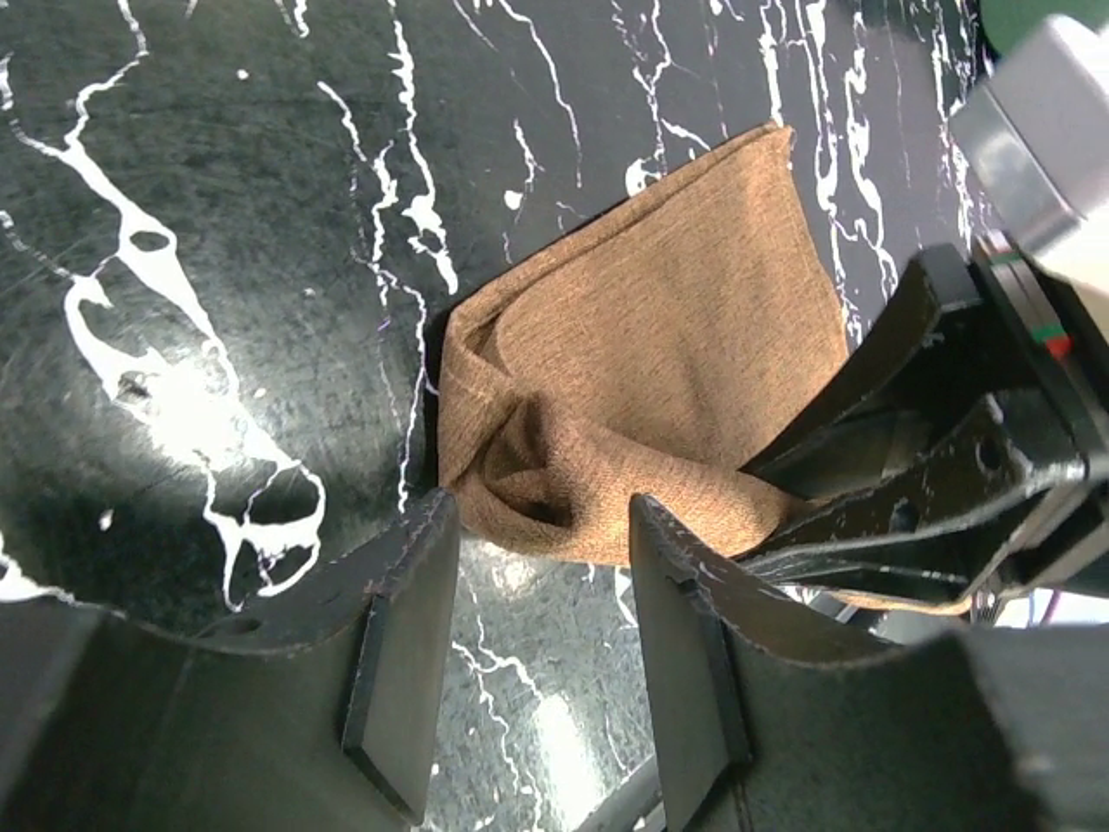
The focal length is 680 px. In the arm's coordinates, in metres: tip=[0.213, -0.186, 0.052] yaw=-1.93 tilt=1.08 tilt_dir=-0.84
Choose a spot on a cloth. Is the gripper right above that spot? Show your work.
Cloth: at (642, 356)
Going straight down, the gripper lands at: (470, 499)
Offset right in the image ≈ 0.076 m
Offset up in the image ≈ 0.045 m
Image right, in the arm's axes = (cos(yaw), sin(yaw)) = (cos(-1.93), sin(-1.93)) = (-0.352, -0.936)
Image up, in the arm's axes = (-sin(yaw), cos(yaw)) = (0.936, -0.352)
Move = offset right × image right + offset up × image up = 0.076 × (-0.352, -0.936) + 0.045 × (0.936, -0.352) = (0.015, -0.087) m
Goal = tip + move = (0.213, -0.186) + (0.015, -0.087) = (0.228, -0.273) m
Distance to move = √(0.015² + (-0.087)²) = 0.088 m
Lined up (within 0.02 m)? 0.088 ≥ 0.02, so no
